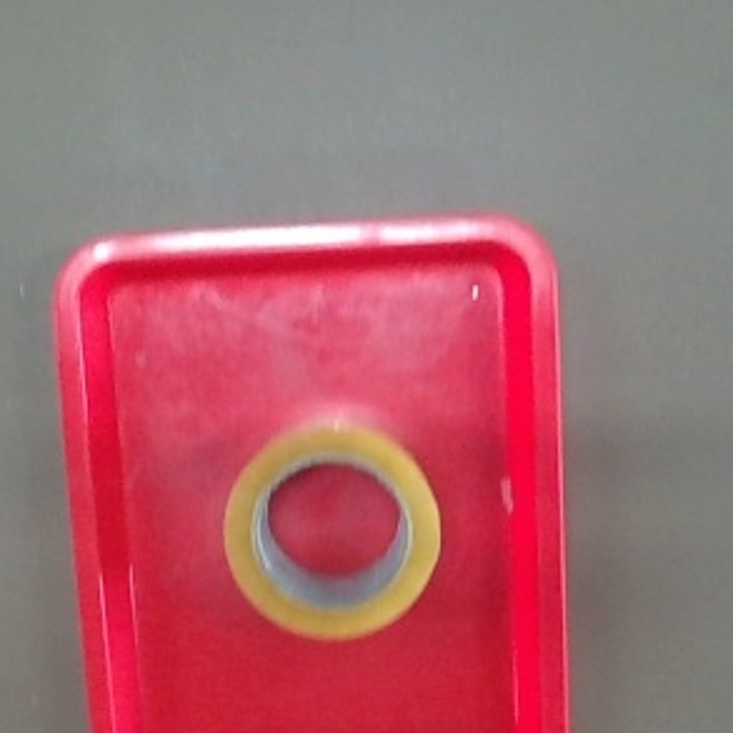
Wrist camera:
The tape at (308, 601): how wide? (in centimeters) About 11.2 cm.
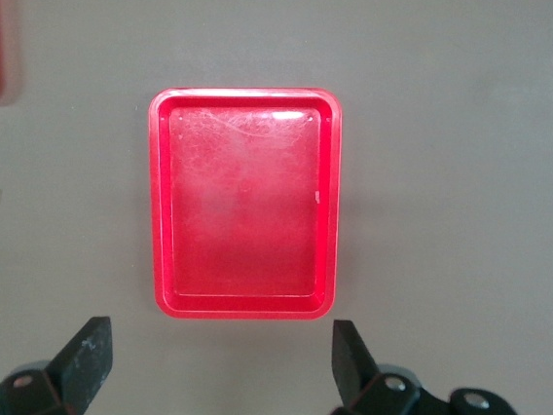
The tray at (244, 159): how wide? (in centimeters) About 26.2 cm.
